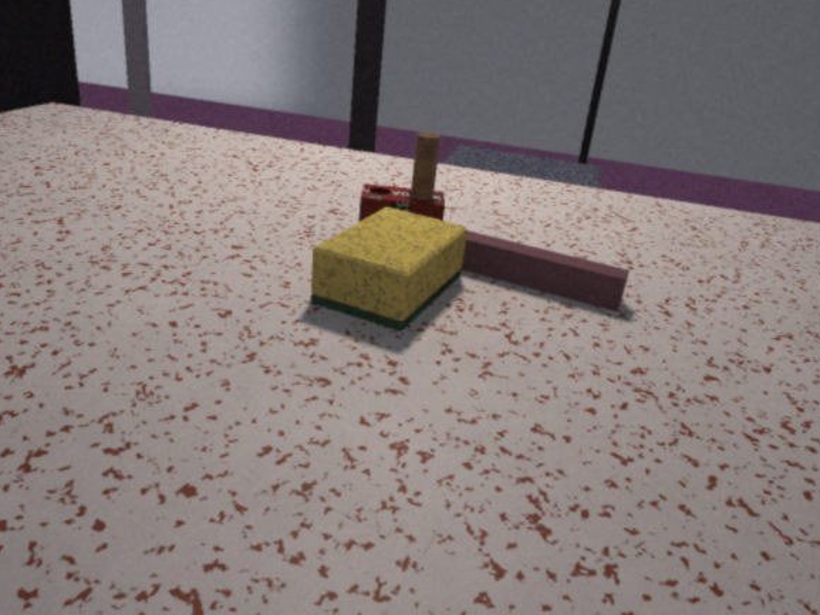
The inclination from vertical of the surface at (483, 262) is 0°.
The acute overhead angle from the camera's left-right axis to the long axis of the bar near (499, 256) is 25°.
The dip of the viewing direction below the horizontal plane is 27°.
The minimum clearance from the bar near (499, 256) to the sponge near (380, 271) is 0.011 metres.
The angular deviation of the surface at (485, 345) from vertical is 90°.
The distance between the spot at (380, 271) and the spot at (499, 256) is 0.123 metres.
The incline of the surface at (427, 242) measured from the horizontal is 0°.
